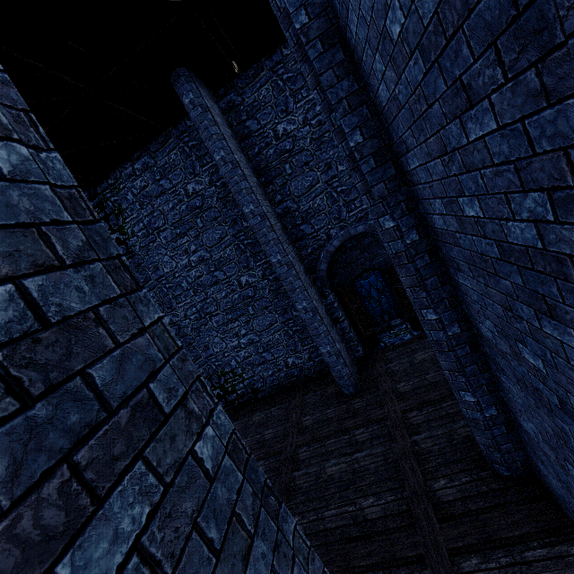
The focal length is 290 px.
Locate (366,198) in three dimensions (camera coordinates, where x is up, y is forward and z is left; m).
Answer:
(1.23, 4.00, -1.11)

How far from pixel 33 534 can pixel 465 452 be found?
6670 millimetres

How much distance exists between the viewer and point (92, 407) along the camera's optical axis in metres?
1.00

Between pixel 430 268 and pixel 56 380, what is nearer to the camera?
pixel 56 380

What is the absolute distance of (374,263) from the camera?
9930 millimetres

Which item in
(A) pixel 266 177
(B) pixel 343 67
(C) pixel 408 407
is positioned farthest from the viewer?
(A) pixel 266 177

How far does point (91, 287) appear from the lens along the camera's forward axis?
1199 mm

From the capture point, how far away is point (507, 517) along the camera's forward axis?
4.22m

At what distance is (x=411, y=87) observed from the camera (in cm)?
236

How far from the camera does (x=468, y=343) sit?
4.17 meters

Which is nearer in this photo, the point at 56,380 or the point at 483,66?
the point at 56,380

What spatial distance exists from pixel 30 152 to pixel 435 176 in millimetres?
2984

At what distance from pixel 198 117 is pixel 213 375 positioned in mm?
8829

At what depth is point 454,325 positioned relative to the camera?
413cm

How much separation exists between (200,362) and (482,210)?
1097cm

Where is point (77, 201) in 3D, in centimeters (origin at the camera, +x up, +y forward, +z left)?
(41, 136, 99)

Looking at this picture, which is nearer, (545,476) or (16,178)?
(16,178)

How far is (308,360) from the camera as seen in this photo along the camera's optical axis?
1056cm

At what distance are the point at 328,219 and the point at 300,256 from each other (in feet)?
4.97

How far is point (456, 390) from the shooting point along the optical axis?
4562mm

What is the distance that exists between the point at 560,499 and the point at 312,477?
14.6 feet

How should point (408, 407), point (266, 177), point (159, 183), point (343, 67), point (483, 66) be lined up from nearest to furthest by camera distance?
point (483, 66)
point (343, 67)
point (408, 407)
point (266, 177)
point (159, 183)

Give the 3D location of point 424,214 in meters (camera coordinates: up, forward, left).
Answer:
(0.92, 3.67, -1.76)
